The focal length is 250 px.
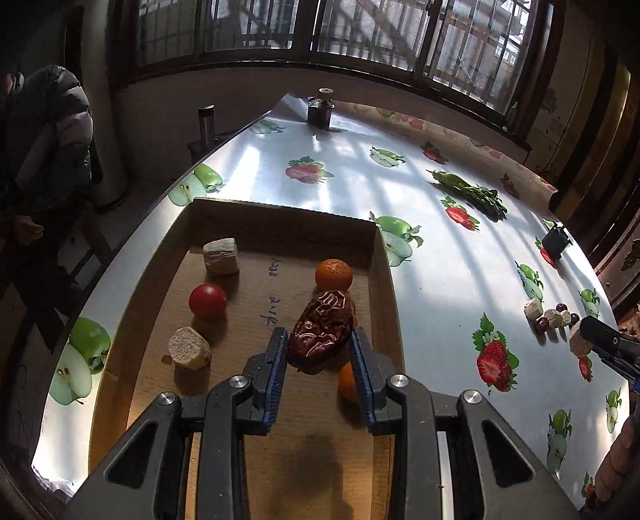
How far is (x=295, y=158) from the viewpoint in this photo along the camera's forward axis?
390 millimetres

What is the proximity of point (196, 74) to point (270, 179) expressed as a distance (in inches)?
49.74

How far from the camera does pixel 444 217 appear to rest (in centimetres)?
34.7

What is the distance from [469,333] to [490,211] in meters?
0.309

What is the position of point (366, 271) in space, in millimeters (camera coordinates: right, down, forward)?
(48, 2, 250)

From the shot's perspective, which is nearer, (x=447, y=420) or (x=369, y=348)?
(x=447, y=420)

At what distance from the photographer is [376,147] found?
1.568 ft

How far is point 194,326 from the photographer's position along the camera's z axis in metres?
0.183

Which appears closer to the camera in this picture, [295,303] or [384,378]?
[384,378]

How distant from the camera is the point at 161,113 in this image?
3.540 feet

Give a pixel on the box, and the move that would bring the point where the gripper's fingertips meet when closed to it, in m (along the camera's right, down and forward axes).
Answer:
(381, 257), offset (0.059, -0.046, 0.095)

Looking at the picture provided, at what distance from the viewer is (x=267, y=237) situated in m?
0.254

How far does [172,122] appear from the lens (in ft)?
3.718

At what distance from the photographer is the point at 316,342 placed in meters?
0.111

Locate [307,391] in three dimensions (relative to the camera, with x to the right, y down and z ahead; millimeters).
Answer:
(-9, 90, 166)

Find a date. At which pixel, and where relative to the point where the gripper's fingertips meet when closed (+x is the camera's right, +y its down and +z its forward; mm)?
(322, 334), offset (2, -4, -15)

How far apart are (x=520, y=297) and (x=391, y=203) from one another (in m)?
0.242

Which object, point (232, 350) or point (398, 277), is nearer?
point (232, 350)

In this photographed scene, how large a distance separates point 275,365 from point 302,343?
0.070 ft
